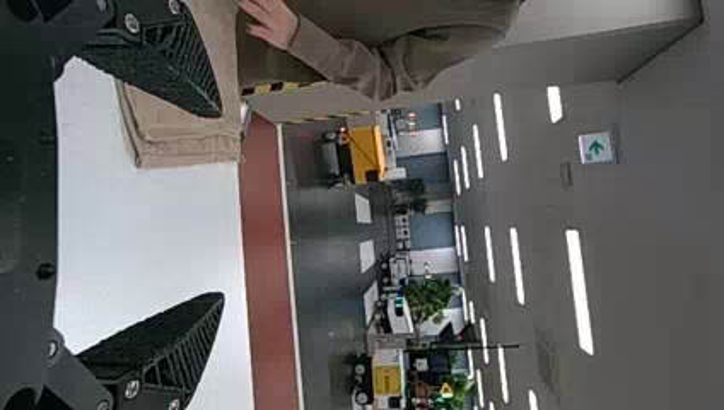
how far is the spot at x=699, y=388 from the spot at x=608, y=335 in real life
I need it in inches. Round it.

~42 in.

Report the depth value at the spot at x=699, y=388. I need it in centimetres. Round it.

~225 cm.

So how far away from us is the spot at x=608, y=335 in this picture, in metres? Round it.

~3.30 m.

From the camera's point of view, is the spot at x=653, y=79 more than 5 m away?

No.

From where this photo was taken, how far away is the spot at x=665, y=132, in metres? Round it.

~2.30 m.

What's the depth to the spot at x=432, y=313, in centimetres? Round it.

~886 cm.

